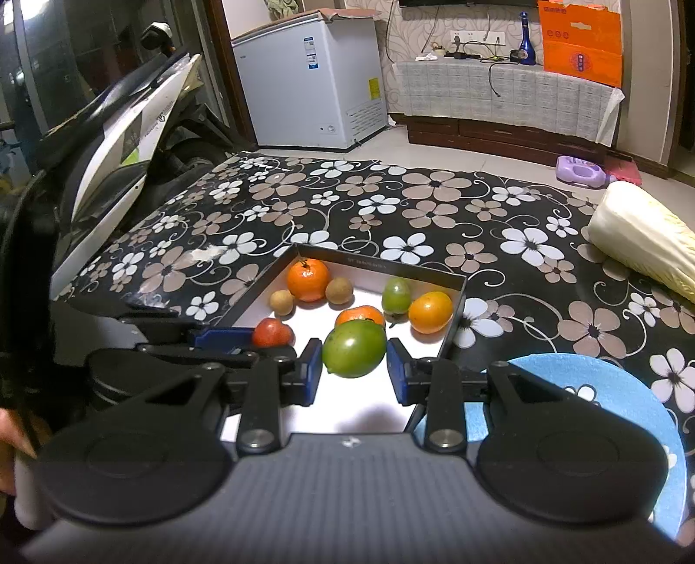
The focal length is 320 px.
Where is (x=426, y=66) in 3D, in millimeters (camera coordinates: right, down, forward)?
(391, -1068, 1445)

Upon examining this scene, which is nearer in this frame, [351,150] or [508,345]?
[508,345]

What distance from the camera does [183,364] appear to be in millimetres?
138

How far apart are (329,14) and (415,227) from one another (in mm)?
1601

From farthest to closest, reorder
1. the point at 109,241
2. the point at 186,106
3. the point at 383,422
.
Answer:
the point at 186,106
the point at 109,241
the point at 383,422

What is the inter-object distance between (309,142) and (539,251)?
1.890 metres

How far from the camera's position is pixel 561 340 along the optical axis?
0.231 m

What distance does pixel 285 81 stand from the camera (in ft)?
5.703

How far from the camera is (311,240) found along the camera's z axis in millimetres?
402

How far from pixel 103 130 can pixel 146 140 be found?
0.175 meters

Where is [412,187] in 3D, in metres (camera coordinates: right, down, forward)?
(0.088, -0.119, 0.467)

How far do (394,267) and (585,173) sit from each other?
1.465 metres

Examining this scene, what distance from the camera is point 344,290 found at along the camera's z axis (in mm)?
294

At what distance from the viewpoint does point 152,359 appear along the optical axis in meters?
0.124

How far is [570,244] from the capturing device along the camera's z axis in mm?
317

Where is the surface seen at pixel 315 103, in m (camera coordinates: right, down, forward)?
(-0.224, -0.977, 1.747)

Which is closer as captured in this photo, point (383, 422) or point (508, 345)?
point (383, 422)

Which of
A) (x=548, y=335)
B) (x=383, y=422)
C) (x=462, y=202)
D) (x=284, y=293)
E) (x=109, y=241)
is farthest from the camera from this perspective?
(x=109, y=241)

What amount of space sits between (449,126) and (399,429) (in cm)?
177.0

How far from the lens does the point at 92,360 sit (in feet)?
0.336

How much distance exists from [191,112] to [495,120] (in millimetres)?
1463

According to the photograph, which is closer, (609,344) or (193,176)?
(609,344)

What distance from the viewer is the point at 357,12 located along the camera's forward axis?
147.3 centimetres
